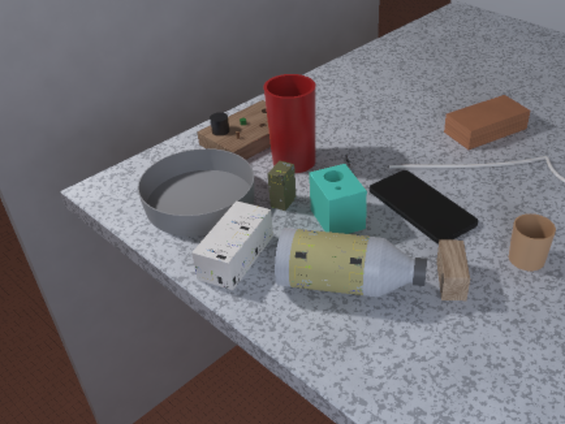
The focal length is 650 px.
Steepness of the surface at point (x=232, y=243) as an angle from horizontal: 1°
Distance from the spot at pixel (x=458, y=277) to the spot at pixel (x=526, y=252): 95 millimetres
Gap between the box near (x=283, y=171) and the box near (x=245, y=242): 49 millimetres
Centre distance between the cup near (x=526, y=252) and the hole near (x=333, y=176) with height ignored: 240 millimetres
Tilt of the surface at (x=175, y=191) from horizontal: 0°
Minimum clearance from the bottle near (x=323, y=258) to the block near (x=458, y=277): 16 millimetres
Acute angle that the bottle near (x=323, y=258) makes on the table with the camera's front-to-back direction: 74°
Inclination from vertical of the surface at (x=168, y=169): 6°
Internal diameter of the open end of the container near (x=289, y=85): 59 millimetres
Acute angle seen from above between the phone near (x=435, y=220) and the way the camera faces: 30°
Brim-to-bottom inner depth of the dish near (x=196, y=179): 32 millimetres
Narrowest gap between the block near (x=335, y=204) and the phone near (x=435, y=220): 36 millimetres
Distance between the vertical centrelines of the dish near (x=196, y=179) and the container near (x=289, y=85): 149 millimetres
